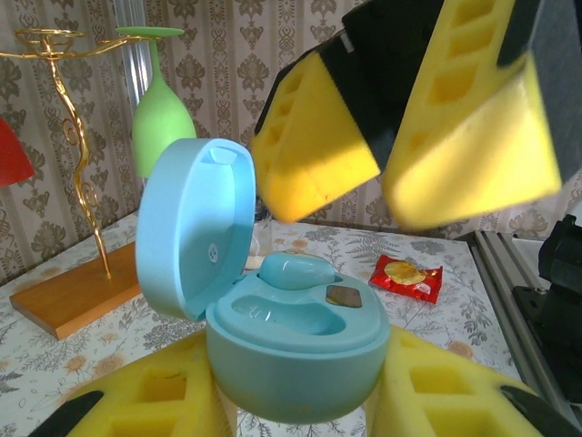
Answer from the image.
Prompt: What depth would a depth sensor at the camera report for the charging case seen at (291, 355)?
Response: 2.3 inches

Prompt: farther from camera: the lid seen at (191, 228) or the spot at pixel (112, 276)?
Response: The spot at pixel (112, 276)

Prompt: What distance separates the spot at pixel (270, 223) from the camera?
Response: 22.3 inches

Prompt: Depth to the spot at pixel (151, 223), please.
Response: 2.4 inches

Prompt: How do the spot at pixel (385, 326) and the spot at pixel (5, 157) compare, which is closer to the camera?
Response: The spot at pixel (385, 326)

